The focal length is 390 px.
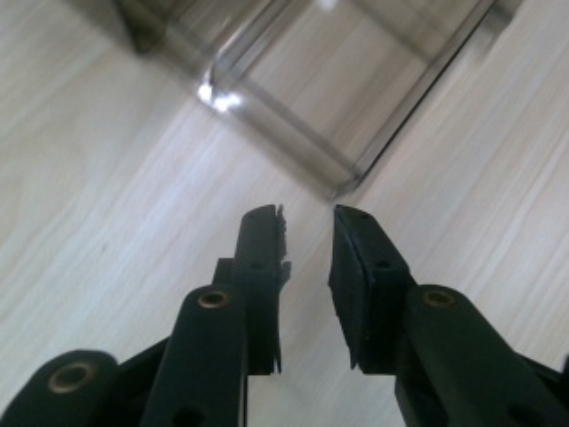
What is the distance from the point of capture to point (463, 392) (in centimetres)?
5.1

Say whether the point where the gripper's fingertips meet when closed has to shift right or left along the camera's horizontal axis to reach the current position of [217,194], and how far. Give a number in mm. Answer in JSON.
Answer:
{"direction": "left", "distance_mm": 31}

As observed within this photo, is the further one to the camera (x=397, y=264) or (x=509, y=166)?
(x=509, y=166)

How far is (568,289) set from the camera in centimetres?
16.9

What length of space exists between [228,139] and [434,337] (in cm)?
11.4

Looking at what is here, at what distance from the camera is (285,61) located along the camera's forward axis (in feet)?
0.53

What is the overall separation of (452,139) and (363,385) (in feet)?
0.35

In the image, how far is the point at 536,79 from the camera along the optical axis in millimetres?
179

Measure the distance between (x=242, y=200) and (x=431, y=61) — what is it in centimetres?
10.3

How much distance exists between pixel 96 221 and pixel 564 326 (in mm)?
195

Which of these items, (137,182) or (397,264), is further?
(137,182)

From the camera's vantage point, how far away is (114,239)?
0.469ft

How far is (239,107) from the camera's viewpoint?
0.15 meters

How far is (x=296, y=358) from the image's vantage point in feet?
0.49

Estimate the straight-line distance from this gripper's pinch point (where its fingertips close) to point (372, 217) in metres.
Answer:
0.03

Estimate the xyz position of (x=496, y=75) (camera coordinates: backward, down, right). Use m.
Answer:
(-0.175, -0.062, 0.095)

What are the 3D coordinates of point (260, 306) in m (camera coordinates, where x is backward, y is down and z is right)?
(-0.069, 0.017, -0.004)

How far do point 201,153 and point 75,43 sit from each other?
0.07 metres

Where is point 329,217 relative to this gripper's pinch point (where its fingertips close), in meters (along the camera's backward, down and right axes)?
(-0.042, -0.006, 0.013)

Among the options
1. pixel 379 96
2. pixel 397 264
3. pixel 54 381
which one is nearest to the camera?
pixel 54 381

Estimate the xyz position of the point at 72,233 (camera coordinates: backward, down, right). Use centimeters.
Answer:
(-14.1, 0.8, -8.0)

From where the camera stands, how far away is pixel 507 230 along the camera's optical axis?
16.7 cm

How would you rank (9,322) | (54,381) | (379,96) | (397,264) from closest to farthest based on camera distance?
1. (54,381)
2. (397,264)
3. (9,322)
4. (379,96)

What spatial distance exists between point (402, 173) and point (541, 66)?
86mm

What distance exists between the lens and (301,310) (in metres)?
0.15

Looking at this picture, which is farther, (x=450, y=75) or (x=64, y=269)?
(x=450, y=75)

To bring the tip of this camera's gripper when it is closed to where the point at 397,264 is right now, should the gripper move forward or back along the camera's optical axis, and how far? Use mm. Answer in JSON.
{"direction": "back", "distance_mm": 37}
